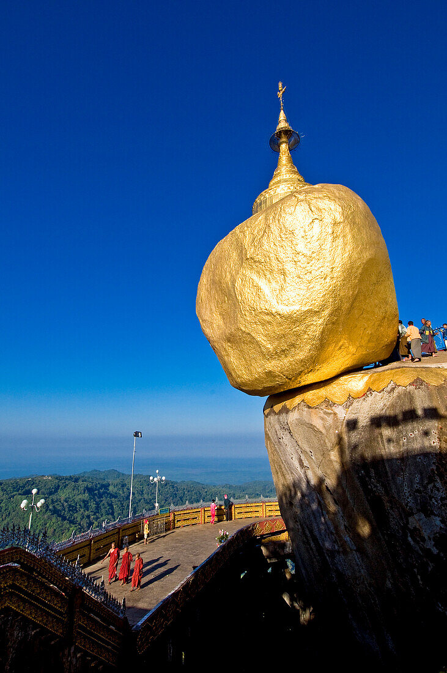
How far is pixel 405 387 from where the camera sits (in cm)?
533

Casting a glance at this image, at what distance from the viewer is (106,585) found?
10.1m

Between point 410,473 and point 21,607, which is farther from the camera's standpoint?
point 410,473

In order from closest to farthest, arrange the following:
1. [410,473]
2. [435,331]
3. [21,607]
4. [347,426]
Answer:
[21,607]
[410,473]
[347,426]
[435,331]

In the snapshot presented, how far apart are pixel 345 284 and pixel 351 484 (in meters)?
3.46

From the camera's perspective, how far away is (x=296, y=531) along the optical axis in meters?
7.84

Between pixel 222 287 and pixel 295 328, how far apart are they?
6.23ft

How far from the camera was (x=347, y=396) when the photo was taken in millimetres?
6355

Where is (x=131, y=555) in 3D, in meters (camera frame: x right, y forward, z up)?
(-3.30, 12.64, -7.88)

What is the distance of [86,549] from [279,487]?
318 inches

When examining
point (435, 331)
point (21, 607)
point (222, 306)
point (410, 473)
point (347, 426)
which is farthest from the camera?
point (435, 331)

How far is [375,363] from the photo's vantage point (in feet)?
24.7

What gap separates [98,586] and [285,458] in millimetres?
4158

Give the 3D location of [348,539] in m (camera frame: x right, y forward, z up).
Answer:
(2.24, 6.29, -3.64)

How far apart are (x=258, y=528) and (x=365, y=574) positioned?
9605mm

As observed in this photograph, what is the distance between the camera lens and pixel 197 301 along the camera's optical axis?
334 inches

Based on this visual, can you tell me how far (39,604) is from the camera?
171 inches

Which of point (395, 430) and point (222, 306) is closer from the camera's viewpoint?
point (395, 430)

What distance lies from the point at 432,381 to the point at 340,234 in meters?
2.90

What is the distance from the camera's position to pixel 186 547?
1404 centimetres

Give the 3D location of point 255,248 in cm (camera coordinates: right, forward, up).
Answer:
(62, 687, 172)

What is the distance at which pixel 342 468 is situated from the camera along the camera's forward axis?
20.1 ft
